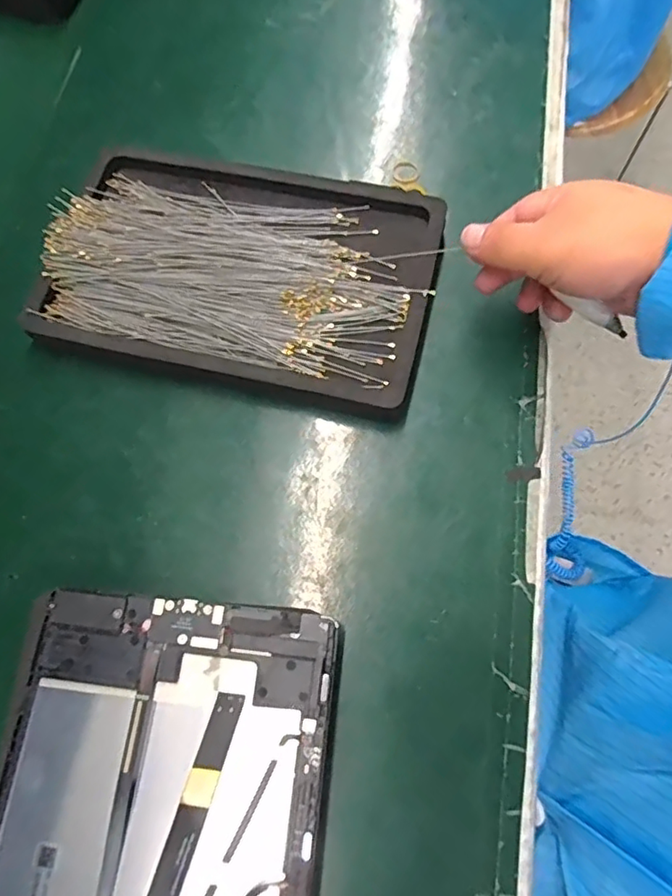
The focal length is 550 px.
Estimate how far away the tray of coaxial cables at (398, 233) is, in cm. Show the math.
Edge pixels: (37, 278), (421, 361)
Physical span ≈ 25.7 cm
Span in the image = √((421 − 37)² + (361 − 278)²) = 393 px
Depth = focal length × physical span / span in the image = 550 × 25.7 / 393 = 36.0 cm
